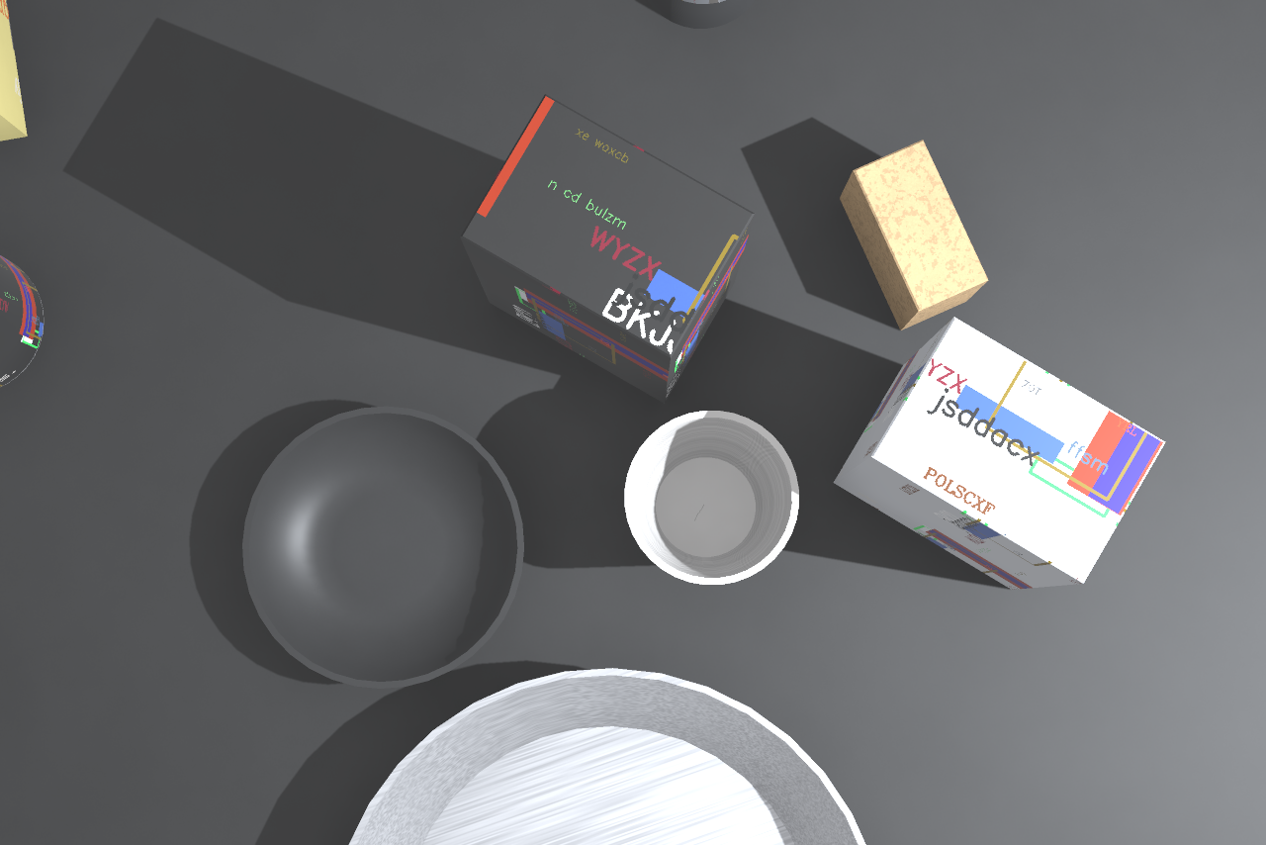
Which of these two is further from the camera: the cup, the box located at <605, 247>? Answer: I'd go with the cup.
Is the cup small enough across to fit a 14 centimetres opening? Yes or no? Answer: yes
Judging from the image, how far is the box located at <605, 247> from the cup located at <711, 498>? Roughly is fine. Answer: It's about 19 centimetres.
